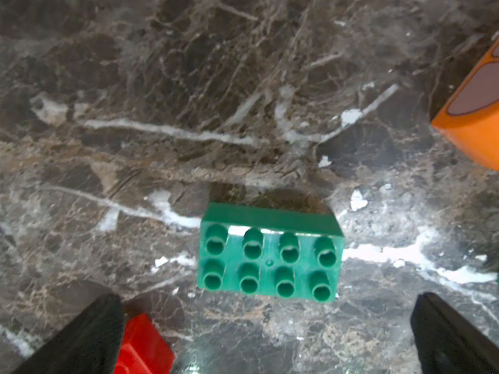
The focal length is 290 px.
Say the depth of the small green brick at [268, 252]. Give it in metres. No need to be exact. 0.13 meters
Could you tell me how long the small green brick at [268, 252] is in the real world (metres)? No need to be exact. 0.06 meters
